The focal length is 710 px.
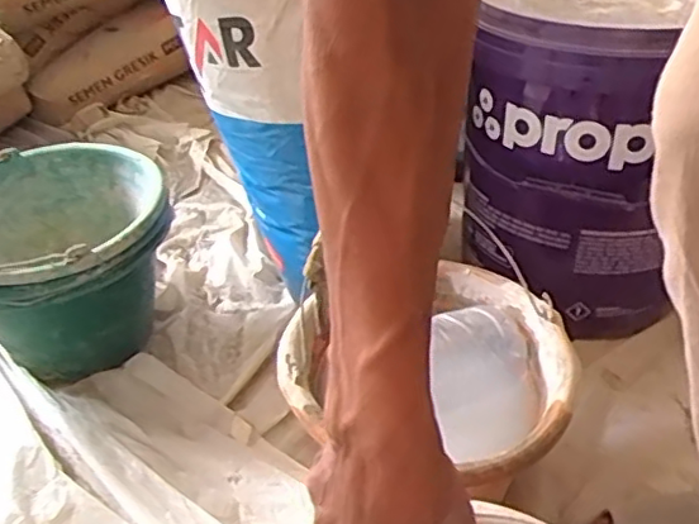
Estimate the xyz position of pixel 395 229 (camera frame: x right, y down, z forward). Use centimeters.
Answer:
(1.9, -1.3, 29.6)

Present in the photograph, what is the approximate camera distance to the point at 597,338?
824mm

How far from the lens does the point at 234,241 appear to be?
3.336 ft

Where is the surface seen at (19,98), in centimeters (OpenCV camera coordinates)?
(-60.1, -29.9, 127.8)

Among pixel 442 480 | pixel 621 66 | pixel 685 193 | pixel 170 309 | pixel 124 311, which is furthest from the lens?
pixel 170 309

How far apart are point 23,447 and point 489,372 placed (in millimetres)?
465

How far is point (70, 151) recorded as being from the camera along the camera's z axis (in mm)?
869

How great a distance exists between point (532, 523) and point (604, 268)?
1.239 feet

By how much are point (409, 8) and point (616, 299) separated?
62.6cm

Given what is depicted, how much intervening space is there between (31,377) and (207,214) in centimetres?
38.8

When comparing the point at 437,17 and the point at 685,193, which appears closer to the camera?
the point at 437,17

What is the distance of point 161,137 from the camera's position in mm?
1299

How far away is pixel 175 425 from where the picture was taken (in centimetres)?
75.3

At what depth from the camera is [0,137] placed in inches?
51.35

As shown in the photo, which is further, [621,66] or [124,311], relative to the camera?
[124,311]

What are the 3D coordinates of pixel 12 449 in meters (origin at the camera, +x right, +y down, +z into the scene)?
(-0.342, 0.190, 0.709)

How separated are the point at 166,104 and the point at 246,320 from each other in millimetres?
732

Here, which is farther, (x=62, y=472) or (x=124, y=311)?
(x=124, y=311)

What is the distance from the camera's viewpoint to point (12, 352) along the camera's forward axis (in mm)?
791

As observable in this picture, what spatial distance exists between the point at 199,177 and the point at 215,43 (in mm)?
510

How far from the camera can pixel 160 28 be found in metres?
1.410

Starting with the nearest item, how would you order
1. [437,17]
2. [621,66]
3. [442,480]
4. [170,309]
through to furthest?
[437,17] < [442,480] < [621,66] < [170,309]

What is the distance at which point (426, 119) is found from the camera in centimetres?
28.7
